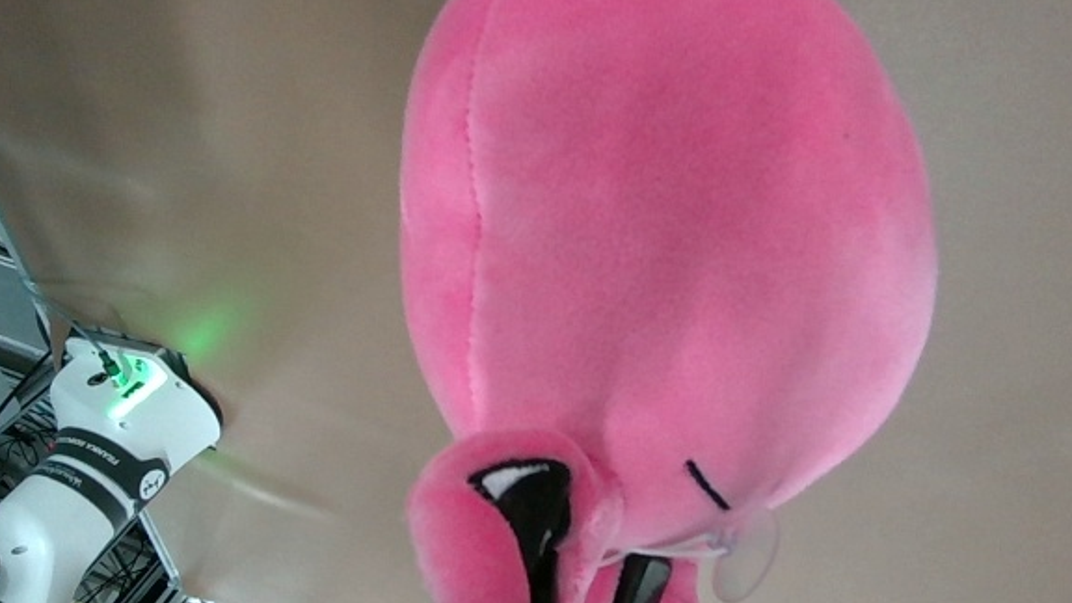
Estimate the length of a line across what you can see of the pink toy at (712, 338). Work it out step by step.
Physical size: about 12.2 cm
Endpoints: (416, 347), (926, 332)
Apparent size = sqrt((926 - 416)^2 + (347 - 332)^2) = 510 px
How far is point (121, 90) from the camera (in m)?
0.61
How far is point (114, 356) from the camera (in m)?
0.86
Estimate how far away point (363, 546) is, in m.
1.03
